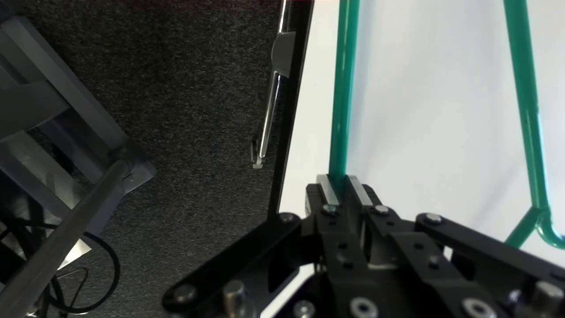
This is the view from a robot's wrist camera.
How far would I have to move to get from the surface at (171, 151) to the surface at (99, 176) in a straight line?
19.1 cm

How far away from the viewer does the surface at (89, 132) sit?
81.3 cm

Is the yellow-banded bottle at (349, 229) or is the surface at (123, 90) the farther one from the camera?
yellow-banded bottle not found

Find the table. Give the pixel, then the depth in centimetres.
(311, 145), 20.0 cm

